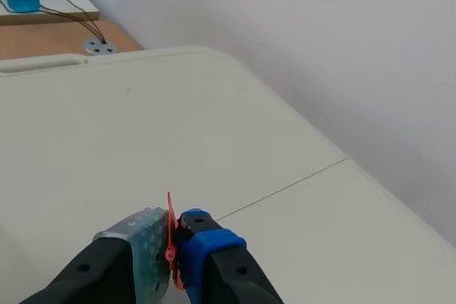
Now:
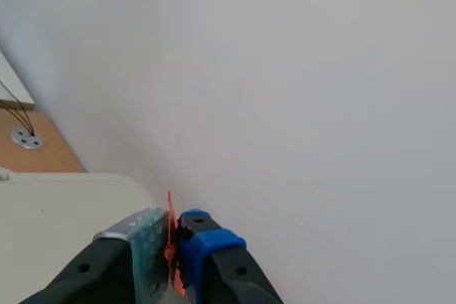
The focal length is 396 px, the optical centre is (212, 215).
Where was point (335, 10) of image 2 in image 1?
out of view
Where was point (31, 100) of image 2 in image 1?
[95, 8]
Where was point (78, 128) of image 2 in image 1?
[147, 24]
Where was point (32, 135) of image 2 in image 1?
[104, 43]
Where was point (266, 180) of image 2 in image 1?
[377, 15]
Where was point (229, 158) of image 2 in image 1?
[325, 2]
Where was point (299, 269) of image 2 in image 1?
[433, 117]
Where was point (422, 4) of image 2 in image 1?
out of view
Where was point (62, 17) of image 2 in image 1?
out of view
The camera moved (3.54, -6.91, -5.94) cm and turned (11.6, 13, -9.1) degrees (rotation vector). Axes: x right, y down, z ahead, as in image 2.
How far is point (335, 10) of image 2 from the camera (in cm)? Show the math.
Match in image 1: out of view, so can't triangulate
Depth ~ 57.6 cm
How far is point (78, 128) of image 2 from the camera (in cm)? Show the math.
Match in image 1: (147, 24)
Lens distortion: small
Corrected for the turn = (147, 24) rotated by (-11.6, -13, 9.1) degrees = (84, 93)
Parallax in y = 93 - 128 = -35 px
Pixels from centre = 93 - 215 = -122 px
Depth = (focal length * move down - pixels from centre * move ahead) / parallax = (396 * (-6.91) - (-122) * (-5.94)) / (-35) = (-2736.36 - 724.68) / (-35) = -3461.04 / (-35) = 98.9 cm
